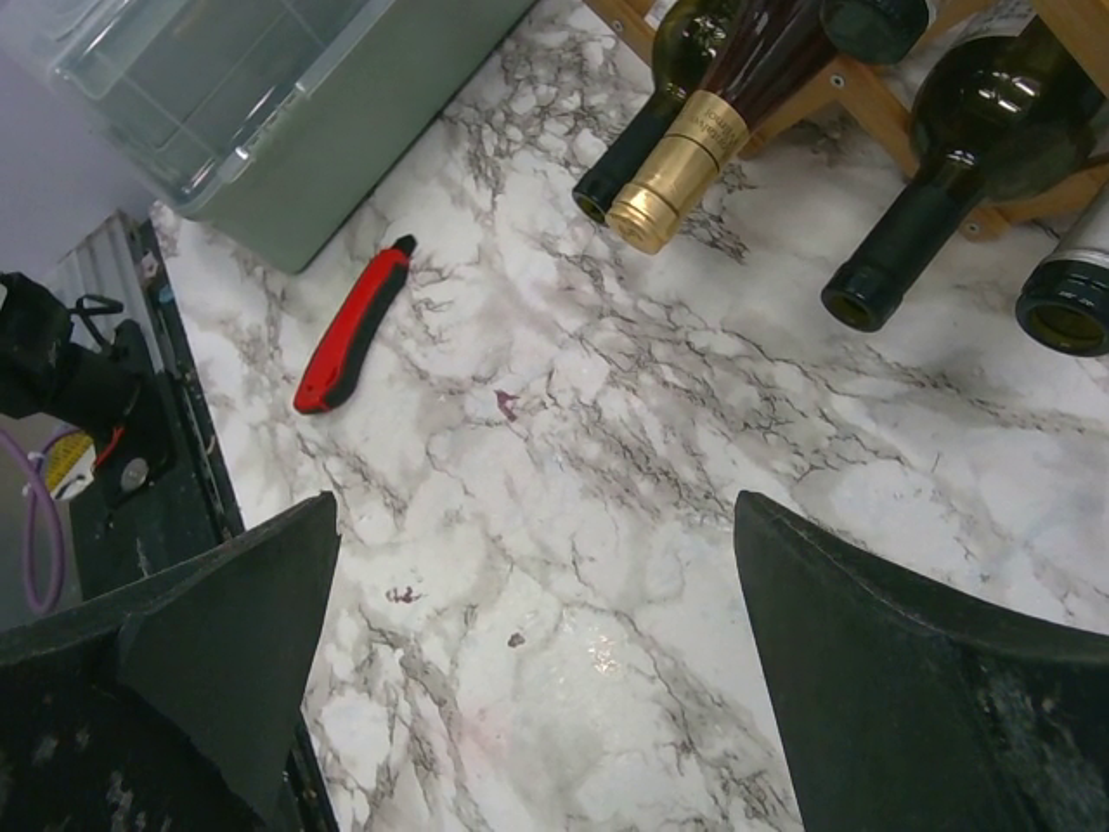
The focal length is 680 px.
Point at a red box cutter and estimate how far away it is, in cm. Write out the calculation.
Location: (330, 382)
Edge pixels: (337, 315), (375, 334)
Apparent span = √((375 − 337)² + (334 − 315)²) = 42 px
Actual span ≈ 3.2 cm
Distance = focal length × actual span / apparent span = 680 × 3.2 / 42 = 51.8 cm
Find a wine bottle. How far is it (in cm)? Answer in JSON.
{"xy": [690, 33], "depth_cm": 36.0}
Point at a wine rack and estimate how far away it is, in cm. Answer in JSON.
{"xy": [853, 85], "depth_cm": 33.1}
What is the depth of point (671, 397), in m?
0.393
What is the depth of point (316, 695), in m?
0.408
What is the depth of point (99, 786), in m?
0.073
